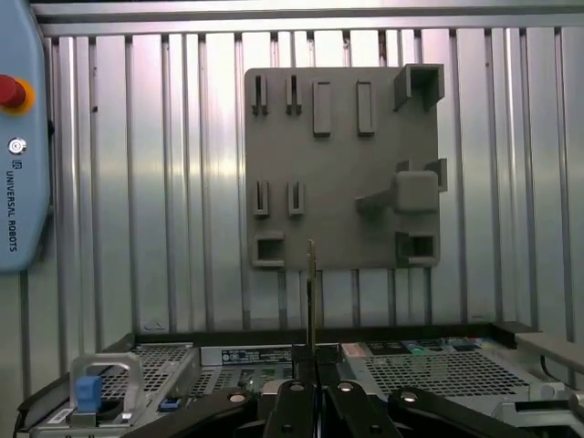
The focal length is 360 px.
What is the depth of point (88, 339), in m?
0.39
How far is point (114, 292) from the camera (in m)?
0.39
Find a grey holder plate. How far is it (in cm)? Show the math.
Pixel: (345, 173)
Endpoints: (246, 170), (446, 165)
Size in the image = √((446 − 246)² + (170 − 165)²) = 200 px
Actual size ≈ 20.2 cm
Depth = focal length × actual size / size in the image = 360 × 20.2 / 200 = 36.4 cm
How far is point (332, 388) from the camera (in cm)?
11.4
